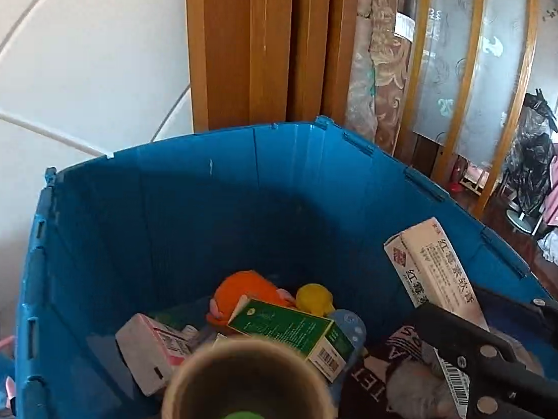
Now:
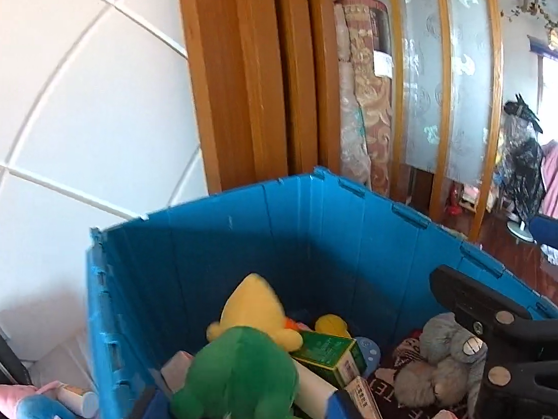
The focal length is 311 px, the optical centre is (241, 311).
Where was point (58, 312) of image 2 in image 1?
[22, 259]
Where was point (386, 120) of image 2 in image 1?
[399, 83]
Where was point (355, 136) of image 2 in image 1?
[364, 93]
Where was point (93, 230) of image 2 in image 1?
[49, 171]
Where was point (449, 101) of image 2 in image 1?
[470, 78]
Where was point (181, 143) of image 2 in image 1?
[168, 82]
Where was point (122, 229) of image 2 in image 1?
[83, 169]
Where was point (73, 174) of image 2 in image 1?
[44, 110]
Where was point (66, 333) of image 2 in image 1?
hidden
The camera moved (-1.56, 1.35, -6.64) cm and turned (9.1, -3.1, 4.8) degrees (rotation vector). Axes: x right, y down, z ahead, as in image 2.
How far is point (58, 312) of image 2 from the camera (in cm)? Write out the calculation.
Same point in image 1: (22, 259)
Lens distortion: too large to triangulate
Depth ≈ 63.9 cm
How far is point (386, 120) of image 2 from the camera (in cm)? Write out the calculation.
Same point in image 1: (399, 83)
Lens distortion: too large to triangulate
Depth ≈ 89.4 cm
